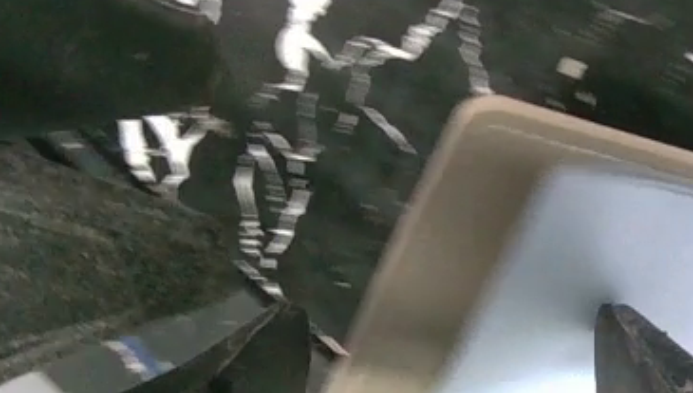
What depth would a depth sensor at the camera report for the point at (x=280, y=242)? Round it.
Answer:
Somewhere near 0.24 metres.
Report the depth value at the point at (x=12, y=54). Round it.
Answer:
Looks like 0.14 metres.
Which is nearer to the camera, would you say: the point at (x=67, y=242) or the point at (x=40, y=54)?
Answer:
That's the point at (x=67, y=242).
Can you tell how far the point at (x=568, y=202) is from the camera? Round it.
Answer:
The point at (x=568, y=202) sits about 0.13 metres away.
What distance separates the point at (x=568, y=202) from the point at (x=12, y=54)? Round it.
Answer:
approx 0.09 metres
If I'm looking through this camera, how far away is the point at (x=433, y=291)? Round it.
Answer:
It's about 0.15 metres away.
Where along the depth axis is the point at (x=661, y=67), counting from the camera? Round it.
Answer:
About 0.15 metres from the camera.
